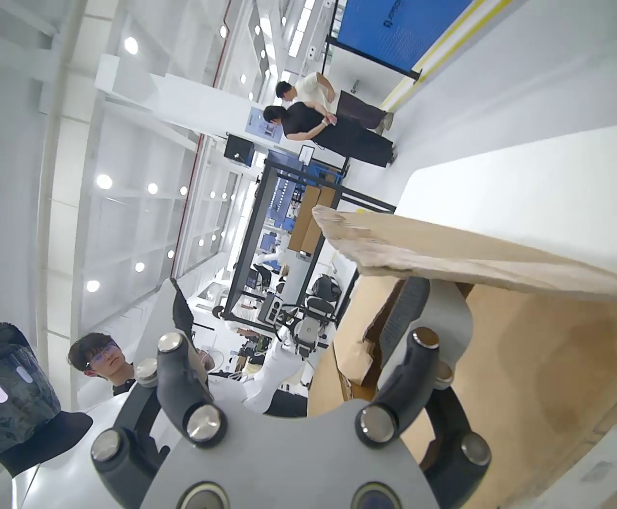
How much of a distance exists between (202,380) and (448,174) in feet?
2.04

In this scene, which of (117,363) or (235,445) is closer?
(235,445)

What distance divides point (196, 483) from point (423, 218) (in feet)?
2.06

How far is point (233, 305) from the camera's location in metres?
1.09

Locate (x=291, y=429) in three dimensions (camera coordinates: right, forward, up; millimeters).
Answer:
(-4, 56, -43)

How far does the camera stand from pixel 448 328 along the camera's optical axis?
0.07 metres

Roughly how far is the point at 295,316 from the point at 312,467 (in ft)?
1.64

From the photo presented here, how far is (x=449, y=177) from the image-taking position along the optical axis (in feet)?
1.71

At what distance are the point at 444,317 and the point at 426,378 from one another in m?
0.02

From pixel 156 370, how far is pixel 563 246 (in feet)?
1.27

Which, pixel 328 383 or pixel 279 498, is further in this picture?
pixel 328 383

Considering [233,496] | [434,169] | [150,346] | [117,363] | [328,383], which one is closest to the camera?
[233,496]

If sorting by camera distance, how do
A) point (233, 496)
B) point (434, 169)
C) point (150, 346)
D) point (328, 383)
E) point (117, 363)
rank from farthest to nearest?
point (117, 363), point (434, 169), point (328, 383), point (150, 346), point (233, 496)

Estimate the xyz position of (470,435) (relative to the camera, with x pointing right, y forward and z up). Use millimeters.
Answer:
(47, 64, -53)

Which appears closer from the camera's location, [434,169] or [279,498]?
[279,498]

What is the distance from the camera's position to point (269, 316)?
504 millimetres

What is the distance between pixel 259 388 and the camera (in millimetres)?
693

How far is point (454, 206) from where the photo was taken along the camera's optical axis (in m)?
0.48

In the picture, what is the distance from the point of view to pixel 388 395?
61 mm

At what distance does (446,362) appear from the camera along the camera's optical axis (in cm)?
7.5

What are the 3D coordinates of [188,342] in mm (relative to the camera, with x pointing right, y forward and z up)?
(-40, 78, -31)

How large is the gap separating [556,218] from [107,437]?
42.4 centimetres

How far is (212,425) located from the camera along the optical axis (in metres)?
0.05
